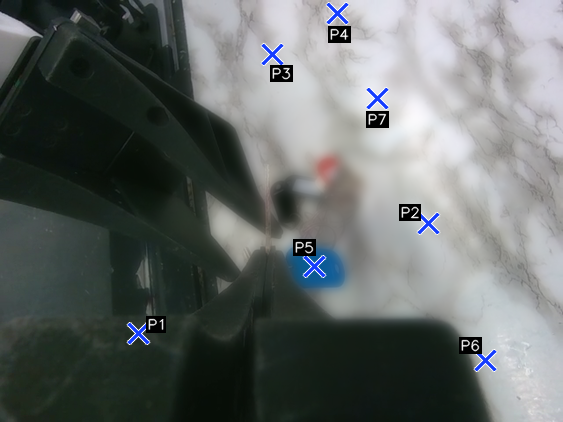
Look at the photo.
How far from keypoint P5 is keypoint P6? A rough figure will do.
0.17 m
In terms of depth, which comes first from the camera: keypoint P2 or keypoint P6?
Keypoint P6
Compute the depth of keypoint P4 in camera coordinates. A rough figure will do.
0.38 m
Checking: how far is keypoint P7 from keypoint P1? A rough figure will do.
0.35 m
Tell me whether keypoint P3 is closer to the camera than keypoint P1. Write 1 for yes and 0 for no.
0
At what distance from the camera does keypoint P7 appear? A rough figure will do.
0.34 m
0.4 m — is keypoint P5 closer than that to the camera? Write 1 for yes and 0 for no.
1
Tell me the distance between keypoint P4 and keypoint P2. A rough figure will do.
0.26 m
